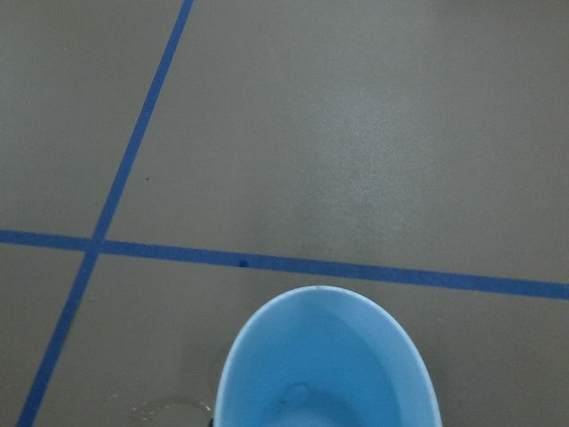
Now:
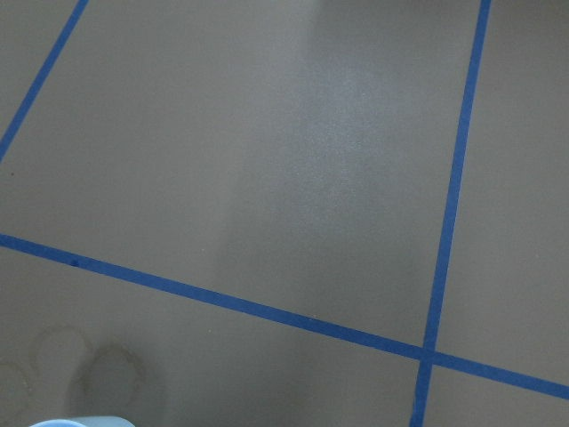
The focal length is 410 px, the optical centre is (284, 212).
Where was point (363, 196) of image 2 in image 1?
[567, 137]
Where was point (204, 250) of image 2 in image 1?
[398, 225]
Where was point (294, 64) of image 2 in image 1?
[432, 24]
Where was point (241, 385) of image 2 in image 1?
[506, 385]
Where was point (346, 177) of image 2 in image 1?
[538, 121]
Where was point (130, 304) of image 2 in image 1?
hidden
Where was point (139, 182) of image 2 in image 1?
[296, 164]
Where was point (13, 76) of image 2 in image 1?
[129, 82]
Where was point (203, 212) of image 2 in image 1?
[382, 183]
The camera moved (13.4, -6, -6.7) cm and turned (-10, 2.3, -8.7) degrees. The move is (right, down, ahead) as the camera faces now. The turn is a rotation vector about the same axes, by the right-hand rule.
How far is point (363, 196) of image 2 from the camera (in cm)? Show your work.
Same point in image 1: (567, 137)
Lens distortion: small
With the camera's turn undone = (567, 137) rotated by (10, -2.3, 8.7) degrees = (567, 107)
Parallax in x = 567 - 363 = 204 px
Pixels from centre = 567 - 284 = 283 px
Depth = (focal length · move right - pixels from centre · move ahead) / parallax = (410 · 13.4 - 283 · (-6.7)) / 204 = (5494 - (-1896.1)) / 204 = 7390.1 / 204 = 36.2 cm
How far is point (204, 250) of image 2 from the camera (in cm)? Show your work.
Same point in image 1: (398, 225)
Lens distortion: small
With the camera's turn undone = (398, 225) rotated by (10, -2.3, 8.7) degrees = (383, 169)
Parallax in x = 383 - 204 = 179 px
Pixels from centre = 383 - 284 = 99 px
Depth = (focal length · move right - pixels from centre · move ahead) / parallax = (410 · 13.4 - 99 · (-6.7)) / 179 = (5494 - (-663.3)) / 179 = 6157.3 / 179 = 34.4 cm
